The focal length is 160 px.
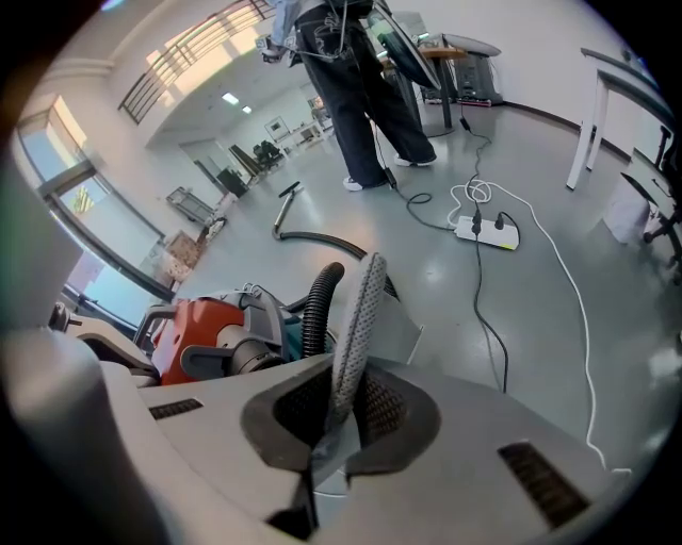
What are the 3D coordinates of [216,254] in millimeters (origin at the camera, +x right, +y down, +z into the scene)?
(-1424, -229, 1503)

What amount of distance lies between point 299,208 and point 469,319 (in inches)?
47.06

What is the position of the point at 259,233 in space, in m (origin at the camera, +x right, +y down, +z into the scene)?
(-0.710, -0.346, 1.217)

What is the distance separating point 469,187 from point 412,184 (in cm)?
29.3

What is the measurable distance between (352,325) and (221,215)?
3.702 m

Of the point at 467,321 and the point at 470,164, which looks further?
the point at 470,164

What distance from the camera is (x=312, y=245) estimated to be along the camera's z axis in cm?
80.4

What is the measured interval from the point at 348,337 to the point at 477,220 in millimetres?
637

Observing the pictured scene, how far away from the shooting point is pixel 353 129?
25.80 inches

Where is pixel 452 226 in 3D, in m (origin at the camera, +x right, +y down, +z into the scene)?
(0.414, -0.192, 0.548)

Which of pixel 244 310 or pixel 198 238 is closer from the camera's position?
pixel 244 310

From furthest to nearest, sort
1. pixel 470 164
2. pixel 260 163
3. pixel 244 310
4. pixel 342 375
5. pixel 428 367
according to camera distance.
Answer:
pixel 260 163, pixel 470 164, pixel 428 367, pixel 244 310, pixel 342 375

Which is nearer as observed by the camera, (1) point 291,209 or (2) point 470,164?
(2) point 470,164

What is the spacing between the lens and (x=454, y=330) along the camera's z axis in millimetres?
381

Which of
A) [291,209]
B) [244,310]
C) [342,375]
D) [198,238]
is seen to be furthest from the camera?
[198,238]

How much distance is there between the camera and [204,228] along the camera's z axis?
8.056ft

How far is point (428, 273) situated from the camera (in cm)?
49.5

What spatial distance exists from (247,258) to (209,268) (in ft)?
2.547

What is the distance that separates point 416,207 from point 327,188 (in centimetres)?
73.8

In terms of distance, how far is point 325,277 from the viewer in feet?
0.885

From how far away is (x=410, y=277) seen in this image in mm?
514

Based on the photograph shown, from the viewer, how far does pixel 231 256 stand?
49.76 inches

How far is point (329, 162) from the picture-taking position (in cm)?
155.1
